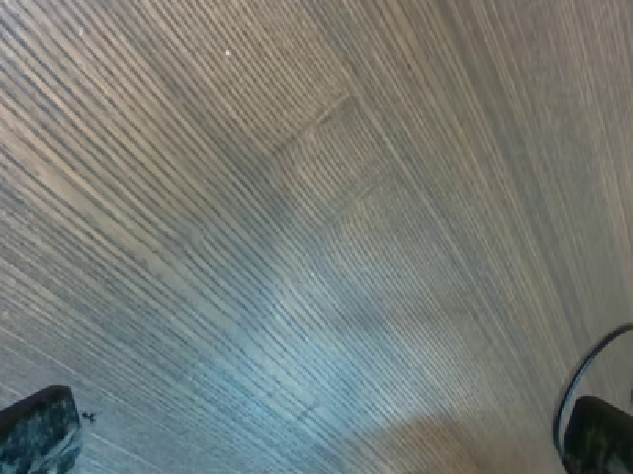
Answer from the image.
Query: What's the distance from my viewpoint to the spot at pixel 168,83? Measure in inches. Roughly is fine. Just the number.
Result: 6
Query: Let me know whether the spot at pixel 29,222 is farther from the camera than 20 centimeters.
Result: nope
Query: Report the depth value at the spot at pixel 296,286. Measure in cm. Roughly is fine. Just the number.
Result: 20
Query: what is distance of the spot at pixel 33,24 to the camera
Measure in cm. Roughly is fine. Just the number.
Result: 13
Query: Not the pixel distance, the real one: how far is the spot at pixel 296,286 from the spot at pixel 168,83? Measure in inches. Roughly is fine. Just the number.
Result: 3
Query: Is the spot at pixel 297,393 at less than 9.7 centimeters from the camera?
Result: nope
